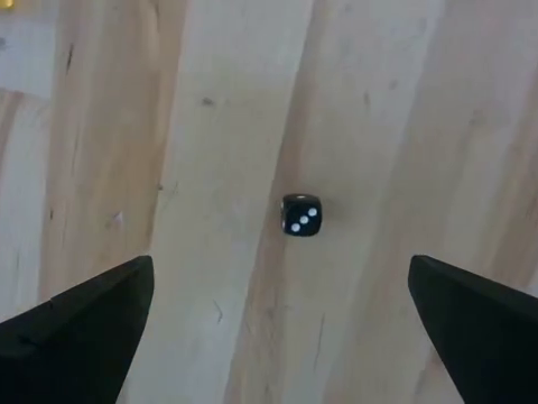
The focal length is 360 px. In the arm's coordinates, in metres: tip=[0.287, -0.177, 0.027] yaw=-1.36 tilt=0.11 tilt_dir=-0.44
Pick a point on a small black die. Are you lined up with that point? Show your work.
Small black die: pixel (300, 216)
Where the gripper would land: (269, 226)
Error right in the image ~ 0.011 m
Error up in the image ~ 0.008 m
Image right, in the arm's axes = (cos(yaw), sin(yaw)) = (cos(-1.36), sin(-1.36)) = (0.209, -0.978)
Image up, in the arm's axes = (-sin(yaw), cos(yaw)) = (0.978, 0.209)
Move = error right * image right + error up * image up = 0.011 * (0.209, -0.978) + 0.008 * (0.978, 0.209) = (0.010, -0.009) m
Goal = tip + move = (0.287, -0.177) + (0.010, -0.009) = (0.297, -0.186) m
Distance to move = sqrt(0.010**2 + (-0.009)**2) = 0.013 m
Lined up (within 0.02 m)? 0.013 < 0.02, so yes
